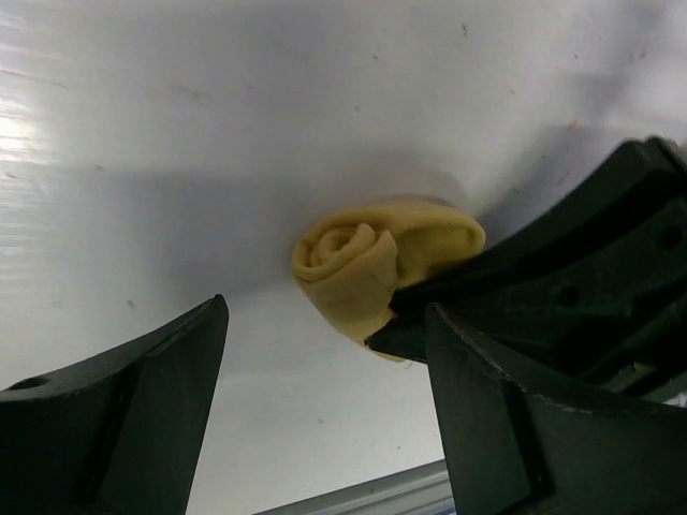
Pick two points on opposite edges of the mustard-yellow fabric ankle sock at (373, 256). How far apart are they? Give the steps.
Physical size ~ 6.4 cm
Opposite edges: (313, 305), (440, 205)
Apparent size = sqrt((440 - 313)**2 + (305 - 205)**2) = 162 px
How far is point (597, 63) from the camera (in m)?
0.178
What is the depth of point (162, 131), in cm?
12.6
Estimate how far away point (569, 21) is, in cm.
16.2
